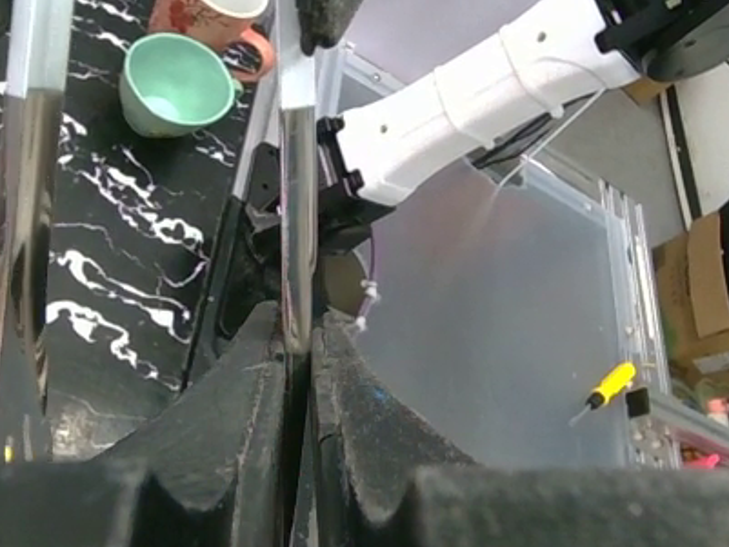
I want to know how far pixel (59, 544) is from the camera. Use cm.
Close to 3.1cm.

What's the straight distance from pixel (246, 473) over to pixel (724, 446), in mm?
Around 975mm, point to point.

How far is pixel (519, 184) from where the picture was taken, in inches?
37.6in.

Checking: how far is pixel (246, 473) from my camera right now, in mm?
Pixel (246, 473) sits about 73mm away.

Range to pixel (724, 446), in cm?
It's about 93.5cm away.

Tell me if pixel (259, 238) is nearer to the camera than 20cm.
no

